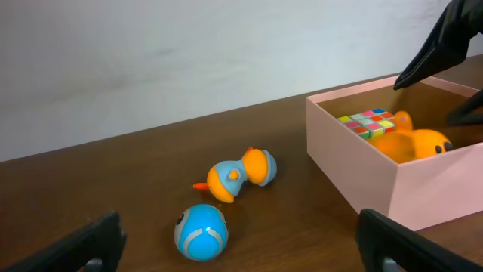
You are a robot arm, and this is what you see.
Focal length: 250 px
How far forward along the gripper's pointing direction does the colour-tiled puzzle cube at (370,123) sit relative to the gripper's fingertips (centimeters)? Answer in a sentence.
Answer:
Only counting the approach direction, the colour-tiled puzzle cube at (370,123) is forward of the fingertip plane by 26.2 centimeters.
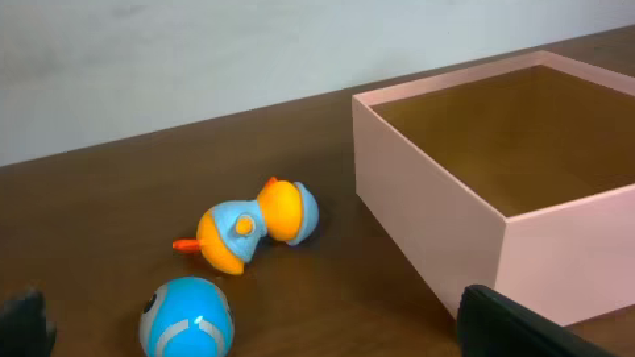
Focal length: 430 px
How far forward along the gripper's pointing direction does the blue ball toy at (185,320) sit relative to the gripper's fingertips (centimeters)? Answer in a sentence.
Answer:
Only counting the approach direction, the blue ball toy at (185,320) is forward of the fingertip plane by 11.1 centimeters.
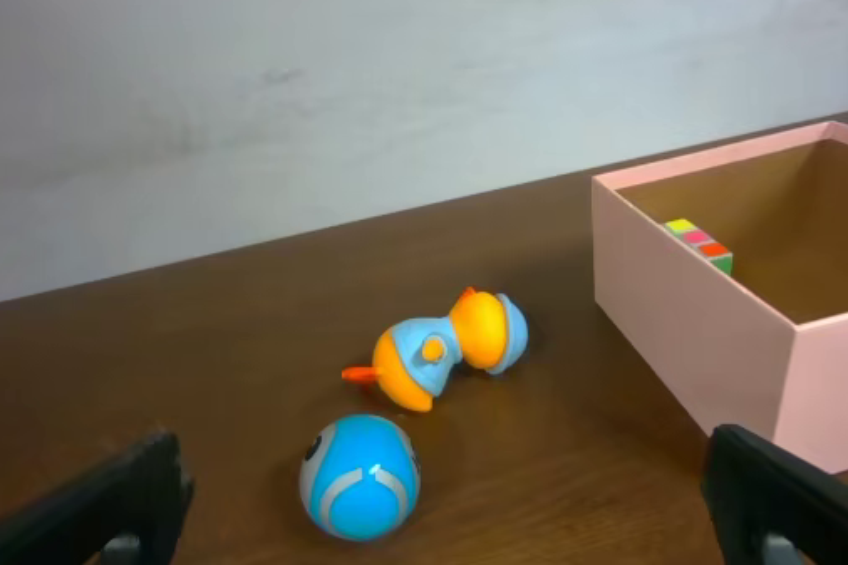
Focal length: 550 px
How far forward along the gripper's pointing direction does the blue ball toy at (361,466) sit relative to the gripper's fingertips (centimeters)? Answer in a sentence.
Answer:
Only counting the approach direction, the blue ball toy at (361,466) is forward of the fingertip plane by 11.3 centimeters.
